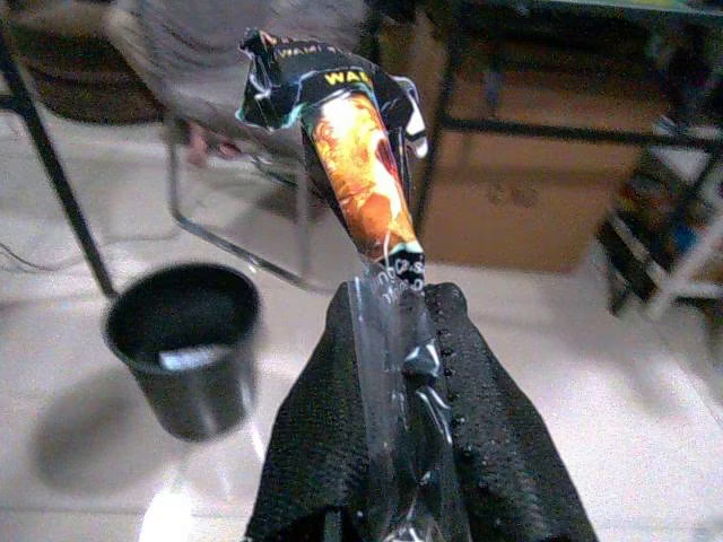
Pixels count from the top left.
what is distance of point <137, 431> to the camera
In metres, please. 0.851
So how far away from us is the bin at <193, 339> in this picture in metres? 0.920
Point <672, 281> or point <429, 438>, which one's closer? point <429, 438>
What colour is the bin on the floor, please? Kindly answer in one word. Black
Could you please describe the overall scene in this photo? A black gripper holds a shiny, crumpled wrapper with a bright orange picture on it, above a pale tiled floor. An open bin stands on the floor to the left, near a chair with a metal frame. In the background there are dark table legs, a large brown box and a shelf on the right.
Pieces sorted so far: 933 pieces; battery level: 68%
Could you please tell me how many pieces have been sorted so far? So far, 933 pieces have been sorted.
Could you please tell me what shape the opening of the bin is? The opening of the bin is round.
